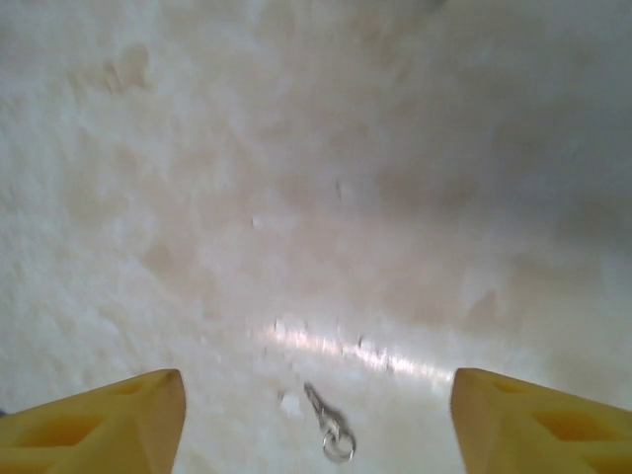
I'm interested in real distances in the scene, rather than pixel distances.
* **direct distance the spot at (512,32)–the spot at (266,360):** 0.18 m
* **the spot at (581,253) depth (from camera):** 0.14 m
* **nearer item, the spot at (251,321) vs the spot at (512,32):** the spot at (512,32)
